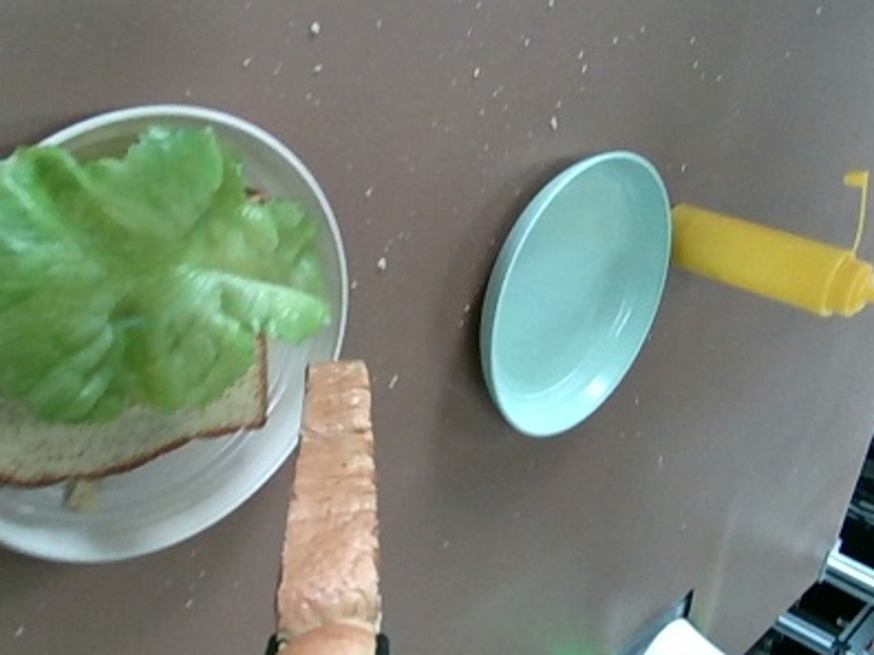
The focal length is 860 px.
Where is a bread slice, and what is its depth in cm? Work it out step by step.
Pixel: (327, 592)
Edge pixels: (276, 618), (377, 622)
Span in the image = √((377 − 276)² + (622 − 618)²) = 101 px
Real span ≈ 1.7 cm
Depth = focal length × real span ÷ span in the image = 860 × 1.7 ÷ 101 = 14.5 cm
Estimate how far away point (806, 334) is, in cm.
102.6
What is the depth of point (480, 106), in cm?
48.4
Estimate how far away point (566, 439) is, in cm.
69.3
